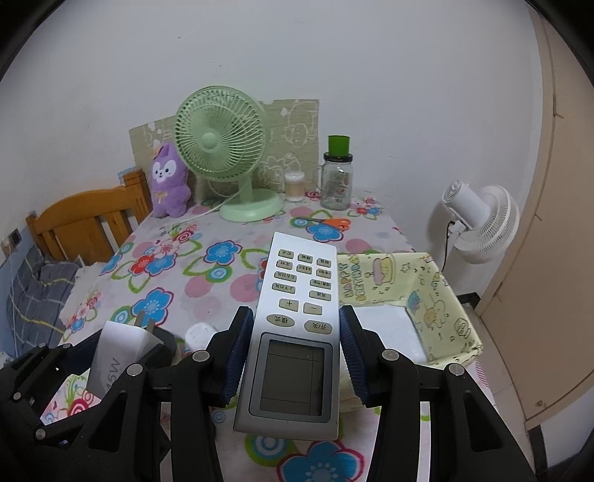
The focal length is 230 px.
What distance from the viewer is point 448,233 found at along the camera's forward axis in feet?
2.029

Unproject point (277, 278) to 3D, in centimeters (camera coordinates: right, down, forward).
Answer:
(-0.9, 1.3, 12.3)

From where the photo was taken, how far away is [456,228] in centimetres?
59.6

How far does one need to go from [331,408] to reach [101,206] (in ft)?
3.037

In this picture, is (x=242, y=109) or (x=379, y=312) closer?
(x=379, y=312)

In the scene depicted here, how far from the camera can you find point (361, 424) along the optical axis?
18.6 cm

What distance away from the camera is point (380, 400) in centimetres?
6.5

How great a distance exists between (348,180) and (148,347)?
0.525 m

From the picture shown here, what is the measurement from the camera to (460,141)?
56.4 cm

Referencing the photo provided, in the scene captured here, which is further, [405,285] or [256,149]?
[256,149]

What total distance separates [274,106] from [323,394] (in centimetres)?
64.2

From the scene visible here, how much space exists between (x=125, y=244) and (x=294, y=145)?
0.543m

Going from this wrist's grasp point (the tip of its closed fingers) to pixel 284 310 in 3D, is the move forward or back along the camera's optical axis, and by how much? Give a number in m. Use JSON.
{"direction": "back", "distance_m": 0.019}

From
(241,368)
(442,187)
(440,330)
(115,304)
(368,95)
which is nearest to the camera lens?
(241,368)

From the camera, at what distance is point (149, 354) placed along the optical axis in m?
0.104

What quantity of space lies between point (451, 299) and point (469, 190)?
1.761 feet

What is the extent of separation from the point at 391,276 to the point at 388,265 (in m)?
0.018

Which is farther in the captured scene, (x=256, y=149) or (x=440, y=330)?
(x=256, y=149)

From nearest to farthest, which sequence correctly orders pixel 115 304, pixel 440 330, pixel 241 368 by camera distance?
pixel 241 368, pixel 440 330, pixel 115 304

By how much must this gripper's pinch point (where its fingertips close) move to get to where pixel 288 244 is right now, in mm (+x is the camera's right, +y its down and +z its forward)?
(-6, -42, 13)

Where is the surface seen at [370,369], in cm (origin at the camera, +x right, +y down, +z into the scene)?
(2.7, 4.2, 7.2)

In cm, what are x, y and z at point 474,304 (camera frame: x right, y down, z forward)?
(111.8, 31.6, 108.0)

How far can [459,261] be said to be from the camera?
927 millimetres

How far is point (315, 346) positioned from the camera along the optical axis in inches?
3.95

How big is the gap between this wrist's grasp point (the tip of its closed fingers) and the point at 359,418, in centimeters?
16.9

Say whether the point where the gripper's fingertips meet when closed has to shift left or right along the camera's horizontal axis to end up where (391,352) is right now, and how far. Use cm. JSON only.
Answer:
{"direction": "right", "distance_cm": 3.6}

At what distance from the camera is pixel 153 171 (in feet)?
1.756
